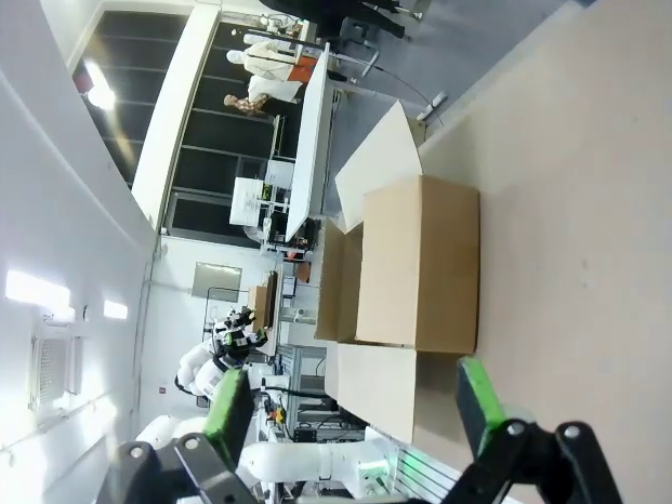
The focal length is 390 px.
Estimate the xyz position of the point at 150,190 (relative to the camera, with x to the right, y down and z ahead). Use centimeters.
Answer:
(-258.3, -86.7, 503.3)

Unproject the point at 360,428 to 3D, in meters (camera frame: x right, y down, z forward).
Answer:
(0.173, 1.222, 2.525)

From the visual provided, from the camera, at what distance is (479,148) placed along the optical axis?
581 mm

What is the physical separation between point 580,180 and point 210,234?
5.750 m

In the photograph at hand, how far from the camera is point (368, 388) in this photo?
0.636 m

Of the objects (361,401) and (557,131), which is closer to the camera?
(557,131)

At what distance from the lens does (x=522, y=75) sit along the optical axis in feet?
1.595

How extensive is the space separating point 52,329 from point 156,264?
2.901 meters

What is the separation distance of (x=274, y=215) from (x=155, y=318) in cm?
227.1

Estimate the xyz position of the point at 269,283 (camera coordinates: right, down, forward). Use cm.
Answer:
(-45.3, 21.8, 266.3)

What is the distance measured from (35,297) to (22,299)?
185 millimetres

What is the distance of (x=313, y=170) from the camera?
199.9cm

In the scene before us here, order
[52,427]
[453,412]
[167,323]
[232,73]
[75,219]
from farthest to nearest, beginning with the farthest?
[232,73] → [167,323] → [75,219] → [52,427] → [453,412]

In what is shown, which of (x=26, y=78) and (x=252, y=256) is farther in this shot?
(x=252, y=256)

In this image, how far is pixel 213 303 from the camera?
5.477 m

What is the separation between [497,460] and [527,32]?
2110 mm

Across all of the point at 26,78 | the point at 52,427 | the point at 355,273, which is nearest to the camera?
the point at 355,273

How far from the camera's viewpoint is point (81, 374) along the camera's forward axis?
2.988 metres

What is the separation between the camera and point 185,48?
530.3 cm

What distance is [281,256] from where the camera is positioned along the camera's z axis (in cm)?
594.9

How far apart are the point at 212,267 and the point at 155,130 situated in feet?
7.265

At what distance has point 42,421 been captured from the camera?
220.2 cm

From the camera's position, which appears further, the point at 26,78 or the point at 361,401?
the point at 26,78
